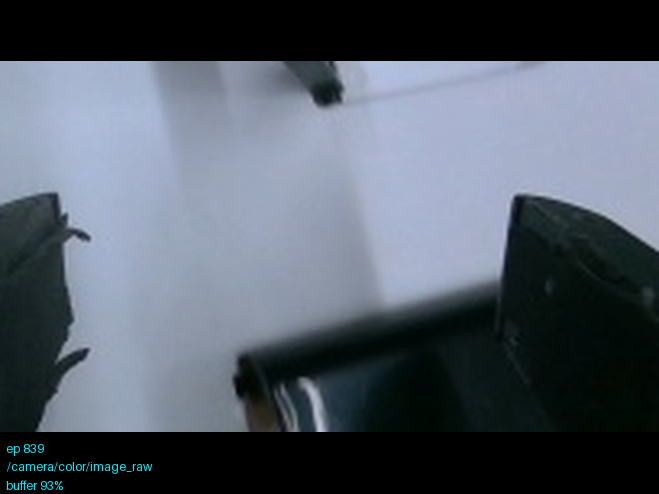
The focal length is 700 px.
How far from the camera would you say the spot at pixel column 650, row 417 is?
7.5 centimetres
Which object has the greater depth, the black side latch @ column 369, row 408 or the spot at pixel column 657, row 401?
the black side latch @ column 369, row 408
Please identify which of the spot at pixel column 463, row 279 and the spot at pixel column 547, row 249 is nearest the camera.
the spot at pixel column 547, row 249
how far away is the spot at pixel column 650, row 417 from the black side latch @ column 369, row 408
6.2 centimetres
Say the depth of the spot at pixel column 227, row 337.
13.9 centimetres
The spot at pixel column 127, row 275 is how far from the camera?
13.7 centimetres
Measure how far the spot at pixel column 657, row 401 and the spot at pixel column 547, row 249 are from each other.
2.3 centimetres
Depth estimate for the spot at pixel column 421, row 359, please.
12.2 centimetres
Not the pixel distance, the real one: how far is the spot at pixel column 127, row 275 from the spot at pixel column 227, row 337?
2.3 centimetres
